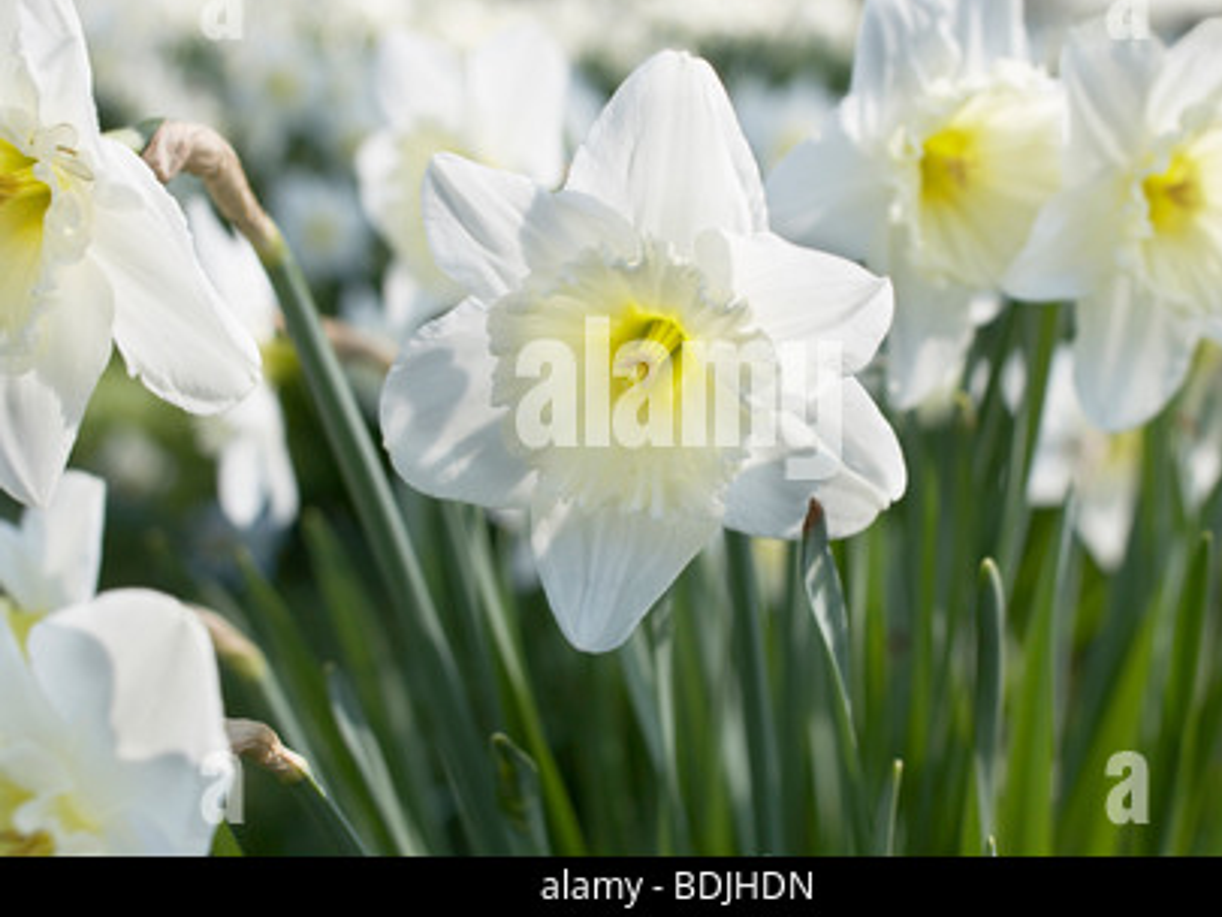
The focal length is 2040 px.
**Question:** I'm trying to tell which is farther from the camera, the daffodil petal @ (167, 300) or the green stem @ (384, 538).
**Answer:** The green stem

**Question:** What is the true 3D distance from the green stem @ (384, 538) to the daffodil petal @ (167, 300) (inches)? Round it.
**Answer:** 3 inches

